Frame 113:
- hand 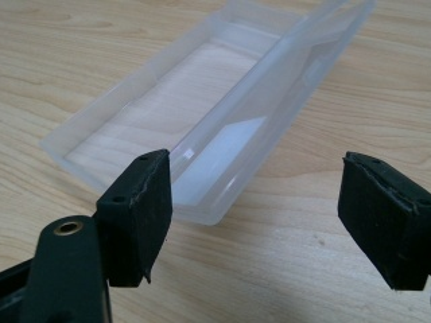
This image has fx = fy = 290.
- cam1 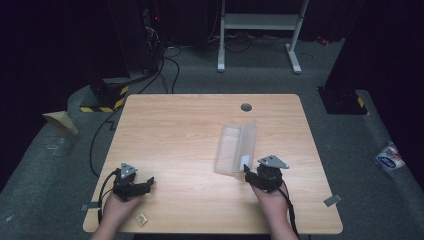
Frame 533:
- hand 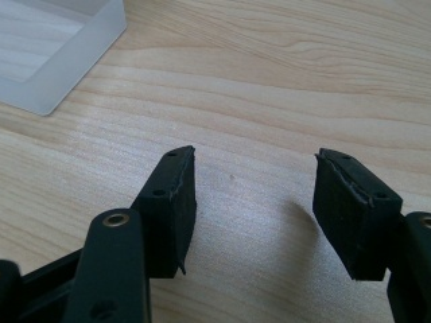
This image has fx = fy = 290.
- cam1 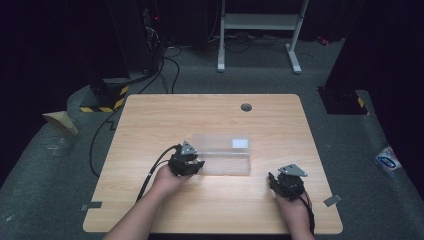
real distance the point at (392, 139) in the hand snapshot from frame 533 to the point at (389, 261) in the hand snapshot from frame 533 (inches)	3.2
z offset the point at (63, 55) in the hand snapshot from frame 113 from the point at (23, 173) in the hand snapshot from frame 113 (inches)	2.9
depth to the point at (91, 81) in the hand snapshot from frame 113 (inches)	9.4
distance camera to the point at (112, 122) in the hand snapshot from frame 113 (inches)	8.2
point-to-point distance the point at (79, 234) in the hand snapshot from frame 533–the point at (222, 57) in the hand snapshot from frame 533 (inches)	4.2
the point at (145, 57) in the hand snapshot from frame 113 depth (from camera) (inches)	10.0
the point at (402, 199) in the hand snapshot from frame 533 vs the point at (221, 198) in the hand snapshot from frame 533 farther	point at (221, 198) in the hand snapshot from frame 533
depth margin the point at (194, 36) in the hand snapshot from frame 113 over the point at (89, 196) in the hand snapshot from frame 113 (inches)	3.3
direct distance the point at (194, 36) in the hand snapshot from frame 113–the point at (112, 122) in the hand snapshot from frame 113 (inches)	4.2
